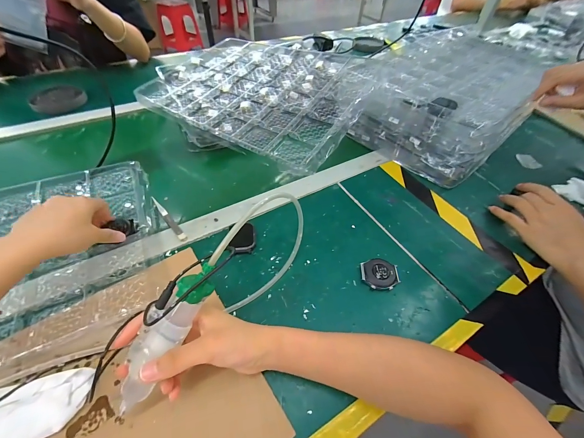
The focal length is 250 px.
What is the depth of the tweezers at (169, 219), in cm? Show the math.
Edges: (151, 197), (185, 240)
Physical size parallel to the image plane ≈ 8.8 cm
Size in the image = sqrt((185 - 151)^2 + (240 - 197)^2) = 55 px
Depth = focal length * physical size / size in the image = 250 * 8.8 / 55 = 40.0 cm
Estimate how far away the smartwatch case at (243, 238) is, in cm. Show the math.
Edges: (254, 227), (234, 253)
Physical size parallel to the image plane ≈ 5.0 cm
Size in the image = sqrt((254 - 234)^2 + (253 - 227)^2) = 33 px
Depth = focal length * physical size / size in the image = 250 * 5.0 / 33 = 37.9 cm
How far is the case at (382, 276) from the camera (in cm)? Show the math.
Edges: (361, 275), (398, 275)
Physical size parallel to the image plane ≈ 5.2 cm
Size in the image = 398 - 361 = 37 px
Depth = focal length * physical size / size in the image = 250 * 5.2 / 37 = 35.1 cm
